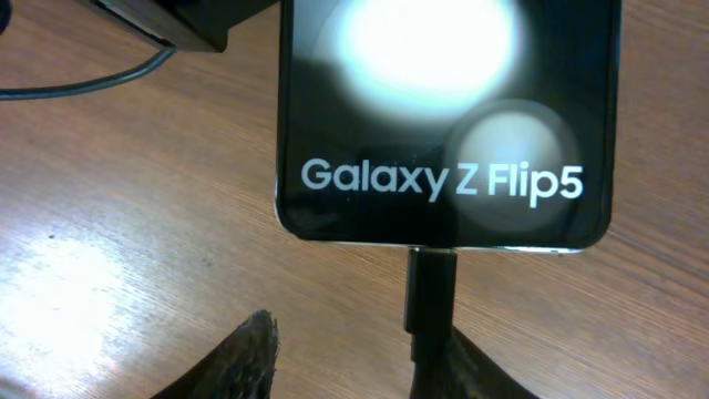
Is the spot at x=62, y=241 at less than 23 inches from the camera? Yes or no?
Yes.
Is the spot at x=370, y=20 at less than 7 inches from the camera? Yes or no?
Yes.
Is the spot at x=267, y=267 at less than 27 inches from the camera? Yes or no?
Yes.
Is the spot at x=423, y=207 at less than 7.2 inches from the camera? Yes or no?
Yes.
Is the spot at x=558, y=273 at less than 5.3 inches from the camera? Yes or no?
No.
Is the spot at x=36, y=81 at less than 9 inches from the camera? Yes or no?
No.
